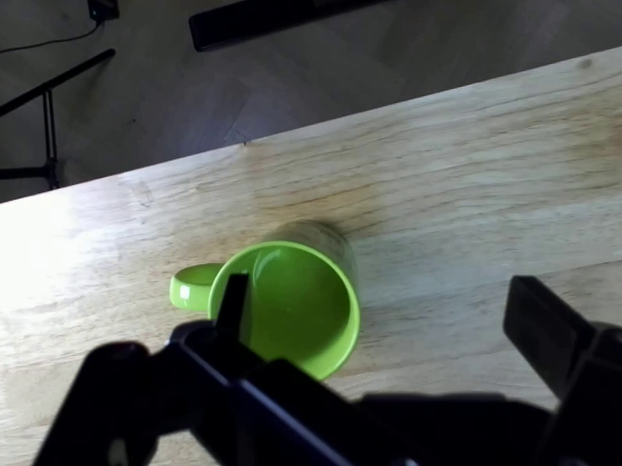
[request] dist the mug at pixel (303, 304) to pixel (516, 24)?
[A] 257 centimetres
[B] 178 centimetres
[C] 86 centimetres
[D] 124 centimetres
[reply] C
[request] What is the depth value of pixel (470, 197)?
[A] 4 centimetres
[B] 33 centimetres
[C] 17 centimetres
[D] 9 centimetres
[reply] B
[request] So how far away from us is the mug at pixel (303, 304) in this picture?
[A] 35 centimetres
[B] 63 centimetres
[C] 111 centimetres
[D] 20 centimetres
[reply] A
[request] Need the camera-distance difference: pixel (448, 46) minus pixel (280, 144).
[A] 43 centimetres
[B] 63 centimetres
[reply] B
